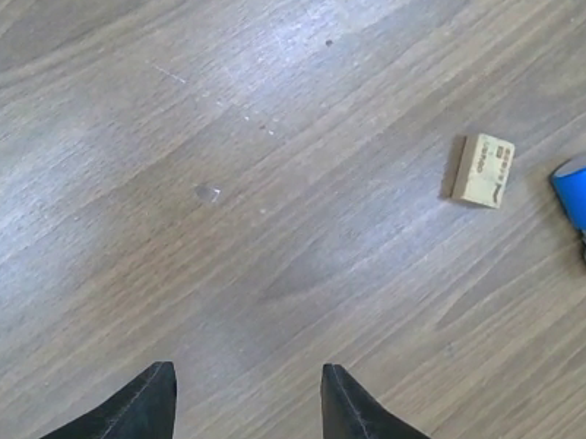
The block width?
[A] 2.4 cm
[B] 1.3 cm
A
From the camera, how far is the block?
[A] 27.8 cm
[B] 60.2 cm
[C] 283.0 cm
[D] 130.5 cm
A
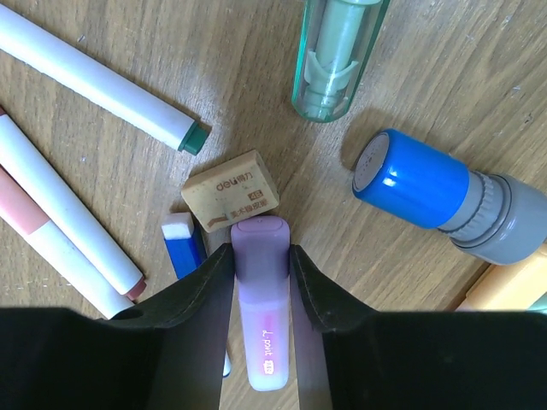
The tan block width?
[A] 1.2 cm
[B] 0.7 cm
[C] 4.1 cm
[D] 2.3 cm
D
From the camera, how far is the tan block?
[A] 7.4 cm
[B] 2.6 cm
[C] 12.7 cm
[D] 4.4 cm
C
